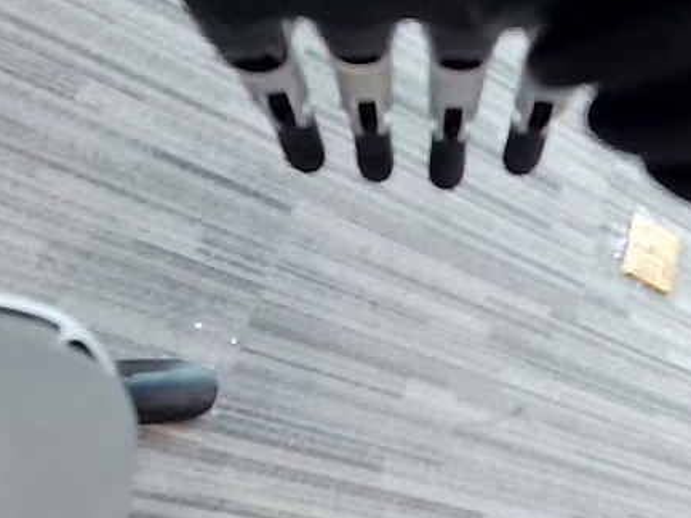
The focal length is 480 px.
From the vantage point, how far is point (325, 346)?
0.628 m

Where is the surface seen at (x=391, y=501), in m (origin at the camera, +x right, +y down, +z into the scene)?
(0.058, 0.316, 0.608)

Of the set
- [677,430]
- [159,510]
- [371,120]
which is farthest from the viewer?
[677,430]

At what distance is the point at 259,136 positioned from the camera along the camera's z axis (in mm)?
658

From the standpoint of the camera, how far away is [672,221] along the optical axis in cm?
82.1

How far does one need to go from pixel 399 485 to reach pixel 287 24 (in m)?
0.605

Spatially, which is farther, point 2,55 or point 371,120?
point 2,55

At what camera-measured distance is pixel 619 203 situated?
797 mm

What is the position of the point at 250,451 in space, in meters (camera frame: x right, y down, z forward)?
(-0.112, 0.229, 0.581)

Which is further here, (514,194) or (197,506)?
(514,194)

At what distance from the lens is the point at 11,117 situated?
1.964ft

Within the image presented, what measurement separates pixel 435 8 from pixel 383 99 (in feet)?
0.167

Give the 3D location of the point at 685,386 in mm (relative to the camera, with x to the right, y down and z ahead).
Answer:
(594, 222, 761)

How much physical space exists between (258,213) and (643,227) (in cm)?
65.5

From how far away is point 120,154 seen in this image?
2.021 ft

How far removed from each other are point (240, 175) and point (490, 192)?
363 millimetres

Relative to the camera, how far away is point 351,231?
0.666 meters

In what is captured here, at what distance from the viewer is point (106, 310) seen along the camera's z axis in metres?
0.574

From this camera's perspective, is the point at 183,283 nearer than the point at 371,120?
No

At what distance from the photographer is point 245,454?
0.579 m

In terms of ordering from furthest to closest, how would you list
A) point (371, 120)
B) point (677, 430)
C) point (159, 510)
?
point (677, 430) > point (159, 510) > point (371, 120)

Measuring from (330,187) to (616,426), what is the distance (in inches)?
23.04

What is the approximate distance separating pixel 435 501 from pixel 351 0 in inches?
25.30
